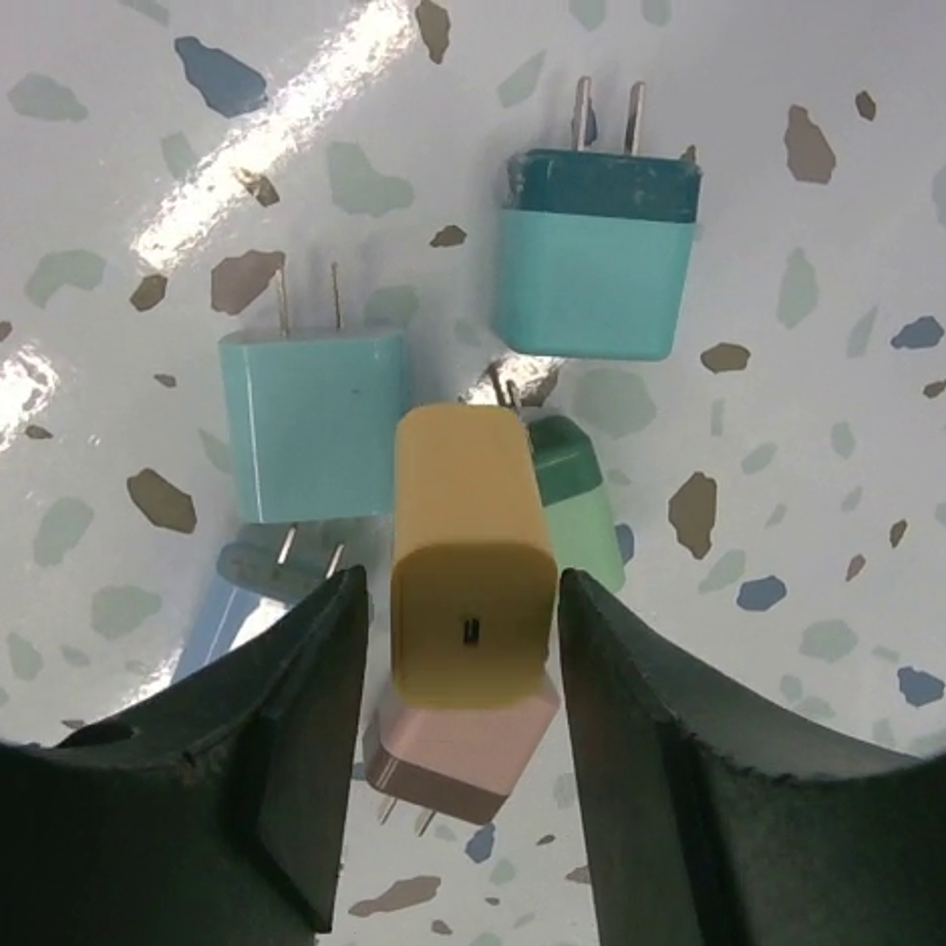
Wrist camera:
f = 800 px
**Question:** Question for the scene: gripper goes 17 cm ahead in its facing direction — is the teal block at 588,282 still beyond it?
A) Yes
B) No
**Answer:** B) No

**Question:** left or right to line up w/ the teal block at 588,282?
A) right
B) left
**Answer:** A) right

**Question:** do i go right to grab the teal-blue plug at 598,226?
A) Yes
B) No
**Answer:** A) Yes

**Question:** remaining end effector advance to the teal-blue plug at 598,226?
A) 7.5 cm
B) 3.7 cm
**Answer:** A) 7.5 cm

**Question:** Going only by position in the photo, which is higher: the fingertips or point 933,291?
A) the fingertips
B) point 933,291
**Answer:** B) point 933,291

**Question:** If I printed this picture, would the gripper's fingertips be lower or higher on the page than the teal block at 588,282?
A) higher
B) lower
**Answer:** B) lower

